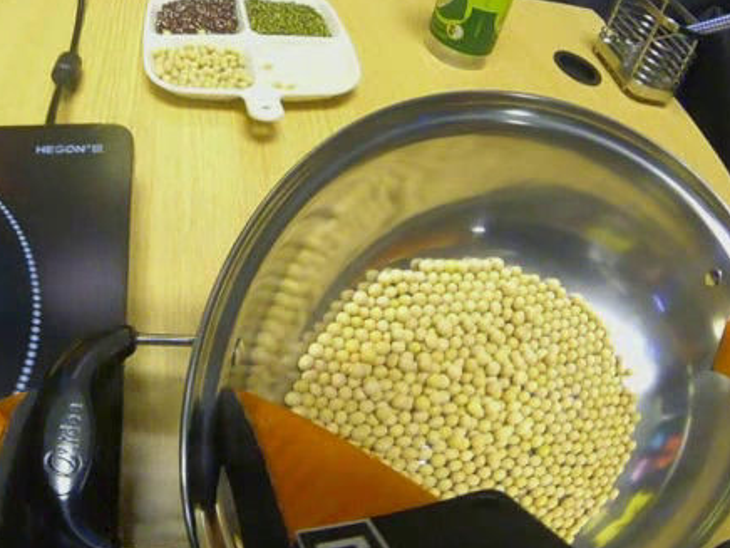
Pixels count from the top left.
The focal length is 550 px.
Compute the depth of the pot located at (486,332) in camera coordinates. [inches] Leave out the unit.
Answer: 9.3
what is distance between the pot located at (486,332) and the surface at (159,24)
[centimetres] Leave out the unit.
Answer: 33.2
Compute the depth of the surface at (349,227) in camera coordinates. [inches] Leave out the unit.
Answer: 8.2
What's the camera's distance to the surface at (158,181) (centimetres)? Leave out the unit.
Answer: 27.4
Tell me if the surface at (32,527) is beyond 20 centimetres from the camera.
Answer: no
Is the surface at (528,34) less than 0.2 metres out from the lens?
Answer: no
